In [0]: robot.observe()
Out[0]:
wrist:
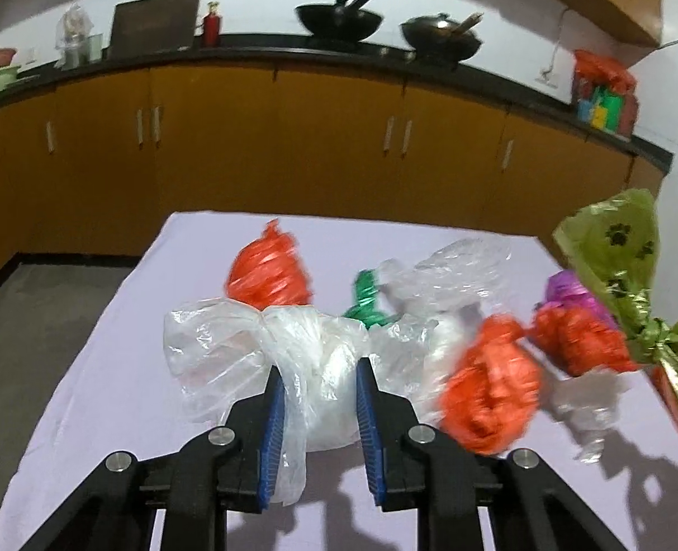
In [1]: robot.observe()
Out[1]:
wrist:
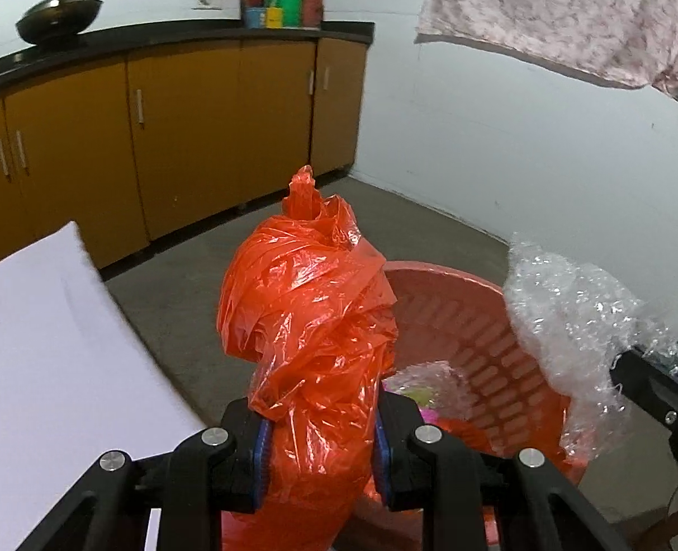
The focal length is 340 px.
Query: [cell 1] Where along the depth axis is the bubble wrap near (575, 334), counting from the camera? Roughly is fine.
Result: Roughly 121 millimeters from the viewpoint.
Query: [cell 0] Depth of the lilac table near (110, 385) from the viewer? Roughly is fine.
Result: Its depth is about 199 millimeters.
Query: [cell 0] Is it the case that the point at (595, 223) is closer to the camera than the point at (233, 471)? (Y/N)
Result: N
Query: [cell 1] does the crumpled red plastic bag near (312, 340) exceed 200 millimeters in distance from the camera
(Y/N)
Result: N
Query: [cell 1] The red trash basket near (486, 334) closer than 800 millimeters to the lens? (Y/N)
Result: Y
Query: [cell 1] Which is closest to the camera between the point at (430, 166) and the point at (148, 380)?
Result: The point at (148, 380) is nearer the lens.
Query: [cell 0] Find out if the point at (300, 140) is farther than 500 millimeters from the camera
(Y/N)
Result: Y
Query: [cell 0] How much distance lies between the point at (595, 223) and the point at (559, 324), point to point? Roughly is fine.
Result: Roughly 151 millimeters.
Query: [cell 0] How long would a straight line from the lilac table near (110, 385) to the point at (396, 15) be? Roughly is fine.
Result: That's roughly 1595 millimeters.
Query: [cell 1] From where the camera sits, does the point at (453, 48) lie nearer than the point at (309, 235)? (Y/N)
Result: N
